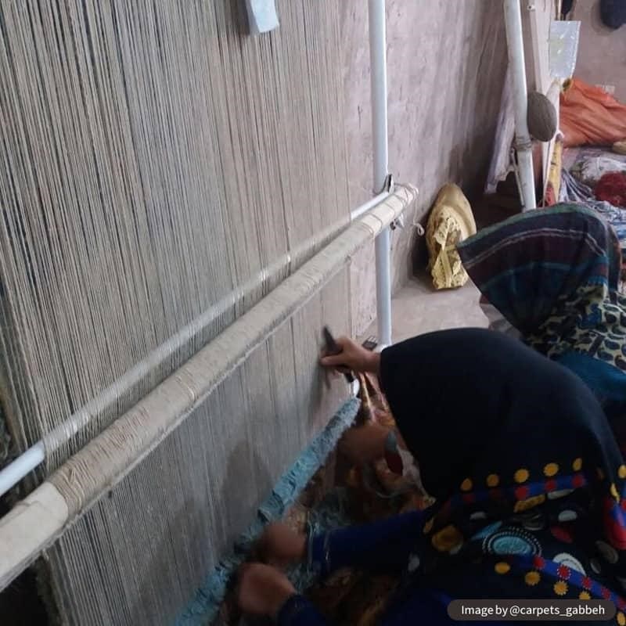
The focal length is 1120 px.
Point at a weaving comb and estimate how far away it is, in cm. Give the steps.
Location: (334, 350)
Opposite edges: (323, 328), (351, 383)
Size in the image = sqrt((351 - 323)**2 + (383 - 328)**2) = 62 px
Real size ~ 18.0 cm
Distance from the camera = focal length * real size / size in the image = 1120 * 18.0 / 62 = 325.2 cm
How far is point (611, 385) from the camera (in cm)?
309.1
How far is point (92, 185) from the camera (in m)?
2.31
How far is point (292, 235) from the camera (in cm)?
292.6
